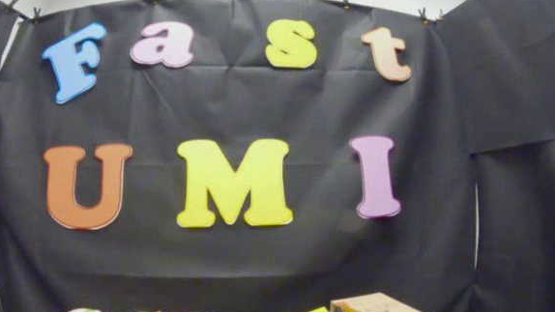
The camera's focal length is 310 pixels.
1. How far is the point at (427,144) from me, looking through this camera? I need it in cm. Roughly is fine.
103
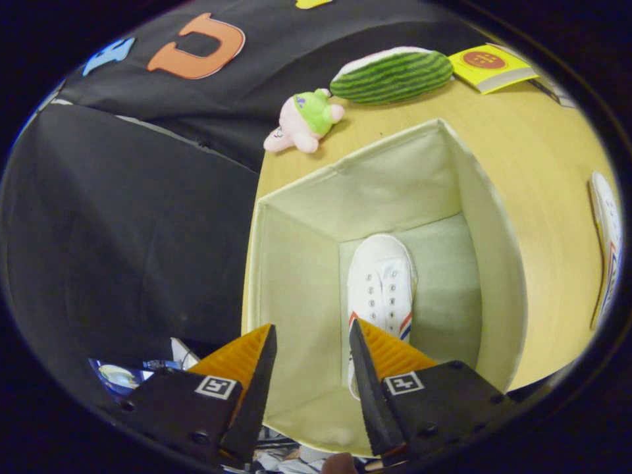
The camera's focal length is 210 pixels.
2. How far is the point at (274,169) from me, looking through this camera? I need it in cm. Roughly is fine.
59
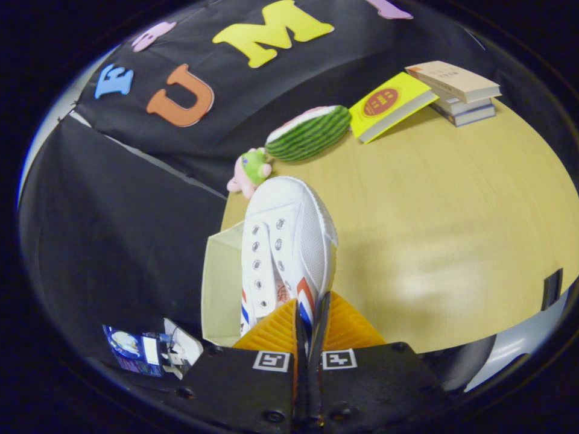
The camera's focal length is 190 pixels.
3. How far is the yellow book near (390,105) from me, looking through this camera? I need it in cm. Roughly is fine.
37
